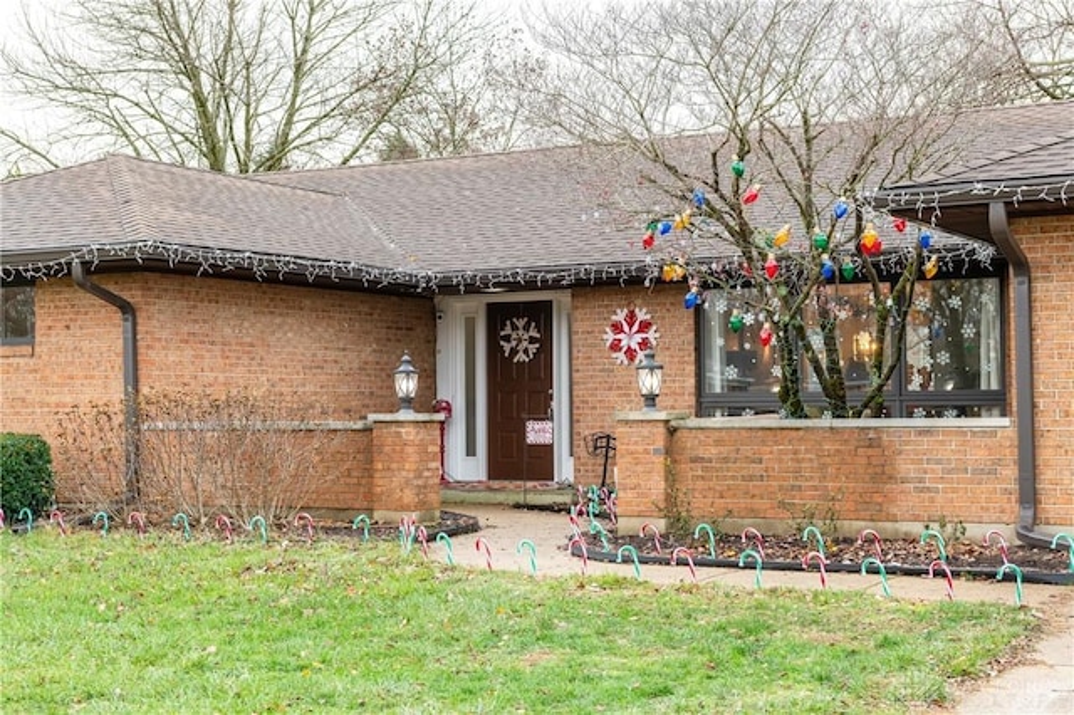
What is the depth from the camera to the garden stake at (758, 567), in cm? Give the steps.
Opposite edges: (756, 549), (756, 588)
Physical size across the view ~ 27.8 cm
Size in pixels = 588 - 549 = 39 px
Focal length ~ 1340 px
Depth = focal length * physical size / size in pixels = 1340 * 27.8 / 39 = 955.2 cm
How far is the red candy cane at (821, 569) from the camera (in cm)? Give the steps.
Opposite edges: (817, 551), (820, 587)
Physical size across the view ~ 25.4 cm
Size in pixels = sqrt((820 - 817)**2 + (587 - 551)**2) = 36 px
Depth = focal length * physical size / size in pixels = 1340 * 25.4 / 36 = 945.4 cm
